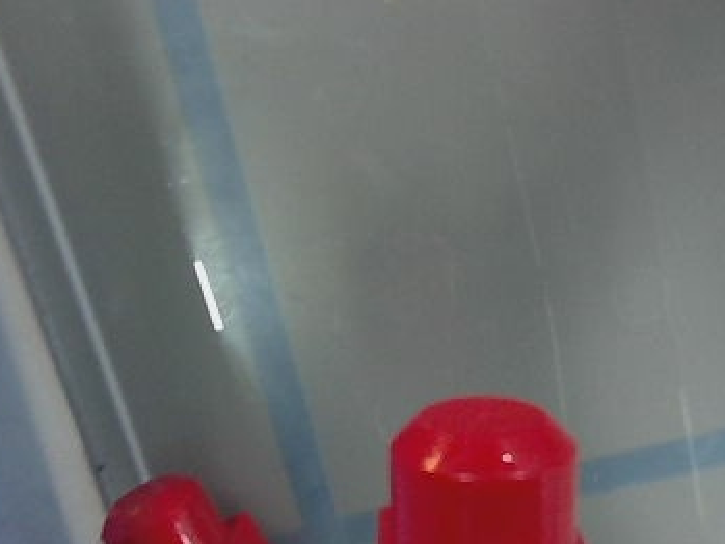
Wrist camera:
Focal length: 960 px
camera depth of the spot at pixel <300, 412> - 25 cm
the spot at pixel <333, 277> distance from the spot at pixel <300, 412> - 4 cm
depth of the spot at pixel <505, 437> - 13 cm
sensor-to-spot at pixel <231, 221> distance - 24 cm
